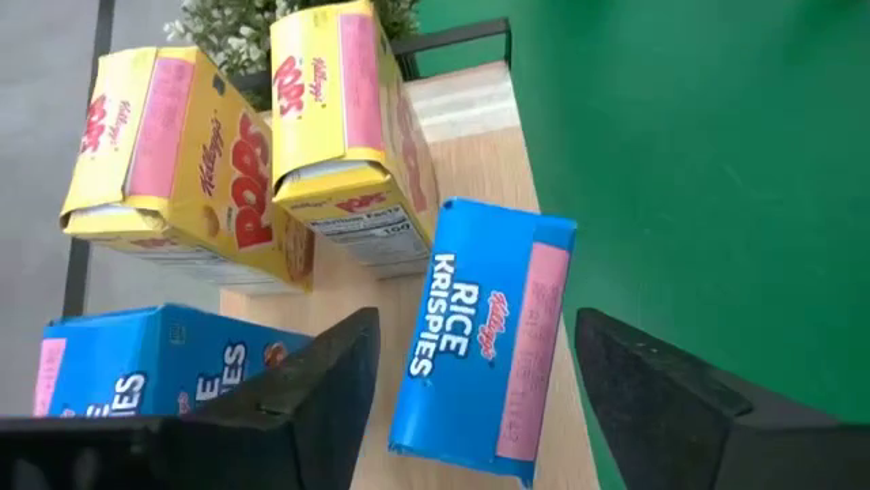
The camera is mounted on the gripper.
i need the depth for the blue cereal box seen at x=472, y=394
[m] Answer: ~0.111 m
For pointing straight at the blue cereal box seen at x=472, y=394, is the needed shift up or down in the camera frame? Answer: Down
